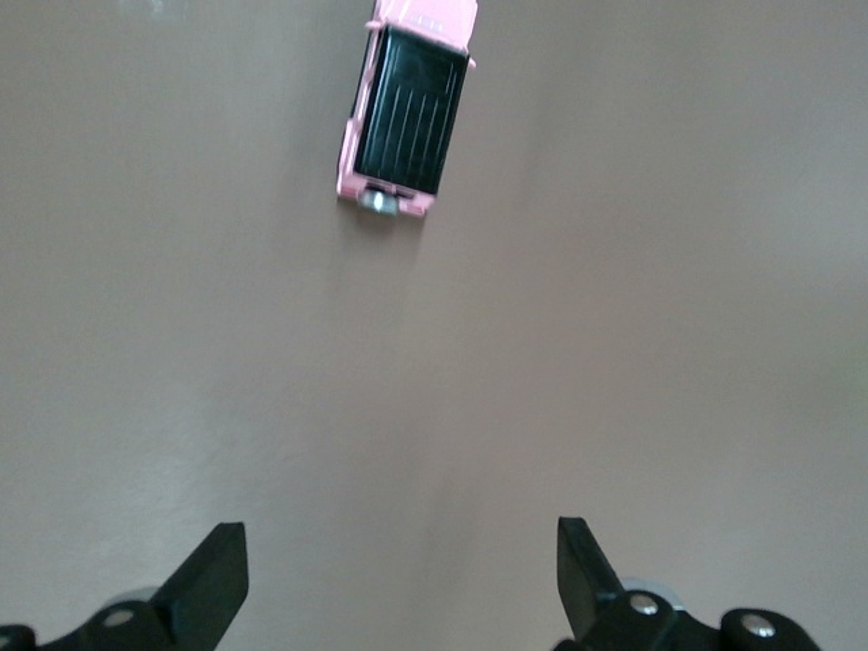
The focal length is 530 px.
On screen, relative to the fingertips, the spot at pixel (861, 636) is lower.
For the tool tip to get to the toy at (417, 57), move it 0.0 cm right, 18.3 cm up and 9.8 cm forward.
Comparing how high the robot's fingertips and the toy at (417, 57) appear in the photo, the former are lower.
